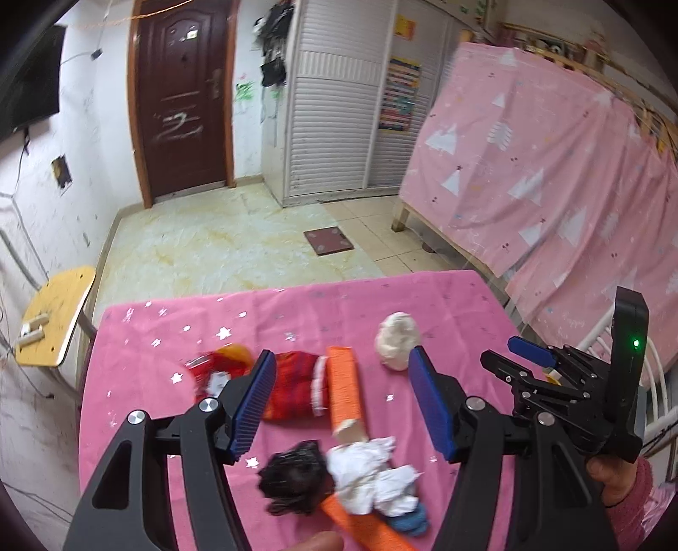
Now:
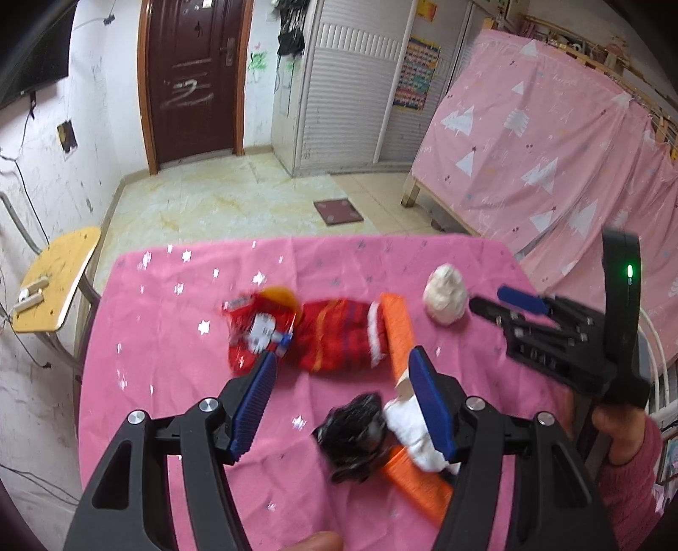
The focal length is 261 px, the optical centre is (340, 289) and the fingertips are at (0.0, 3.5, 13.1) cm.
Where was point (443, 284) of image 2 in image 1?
[392, 334]
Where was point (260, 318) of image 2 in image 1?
[217, 375]
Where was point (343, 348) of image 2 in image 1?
[289, 400]
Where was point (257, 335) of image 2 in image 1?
[214, 389]
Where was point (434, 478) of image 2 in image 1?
[368, 518]
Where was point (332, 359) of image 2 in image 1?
[280, 410]
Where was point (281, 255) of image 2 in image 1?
[244, 309]
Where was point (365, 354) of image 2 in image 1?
[308, 406]
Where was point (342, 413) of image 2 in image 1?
[278, 459]
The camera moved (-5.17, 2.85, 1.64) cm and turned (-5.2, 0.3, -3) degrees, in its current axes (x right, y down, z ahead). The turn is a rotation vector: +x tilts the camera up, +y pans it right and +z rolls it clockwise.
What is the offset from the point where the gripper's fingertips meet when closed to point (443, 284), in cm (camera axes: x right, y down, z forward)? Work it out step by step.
In image 1: (392, 334)
Lens distortion: too large to triangulate
Depth ≈ 23.8 cm
Right of the camera ≈ 9.9 cm
Down from the camera ≈ -0.4 cm
From the fingertips = (right, down, depth) − fingertips = (9.9, -0.4, 23.8) − (0.0, 3.5, 13.1) = (9.9, -3.9, 10.7) cm
Would closing now pinch that exact spot? no
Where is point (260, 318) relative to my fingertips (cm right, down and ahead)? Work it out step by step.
In image 1: (217, 375)
Lens distortion: too large to triangulate
Depth ≈ 18.8 cm
Right of the camera ≈ -6.0 cm
Down from the camera ≈ 2.2 cm
From the fingertips = (right, down, depth) − fingertips = (-6.0, 2.2, 18.8) − (0.0, 3.5, 13.1) = (-6.0, -1.3, 5.7) cm
Would closing now pinch that exact spot? no
